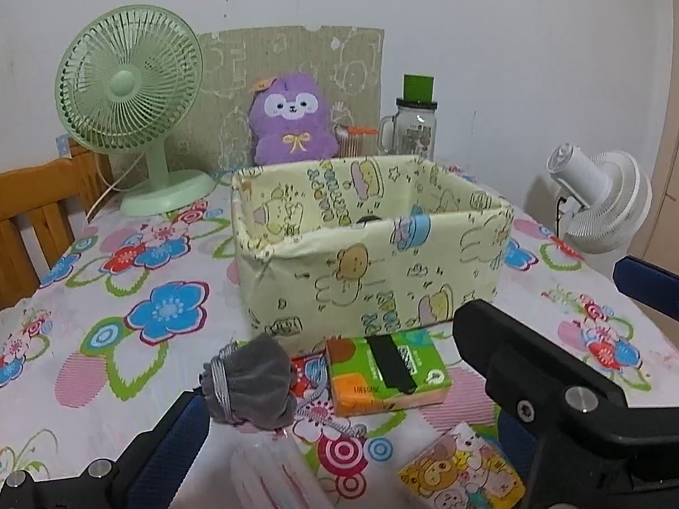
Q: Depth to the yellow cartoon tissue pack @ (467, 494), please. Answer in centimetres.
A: about 14.4cm
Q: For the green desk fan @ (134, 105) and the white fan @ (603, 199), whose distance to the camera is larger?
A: the white fan
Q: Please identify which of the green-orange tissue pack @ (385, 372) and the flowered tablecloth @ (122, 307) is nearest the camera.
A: the green-orange tissue pack
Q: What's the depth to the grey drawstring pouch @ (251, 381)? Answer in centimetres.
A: about 18.9cm
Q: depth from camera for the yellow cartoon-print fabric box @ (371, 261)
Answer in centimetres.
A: about 20.9cm
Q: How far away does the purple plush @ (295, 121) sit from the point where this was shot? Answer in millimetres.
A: about 512mm
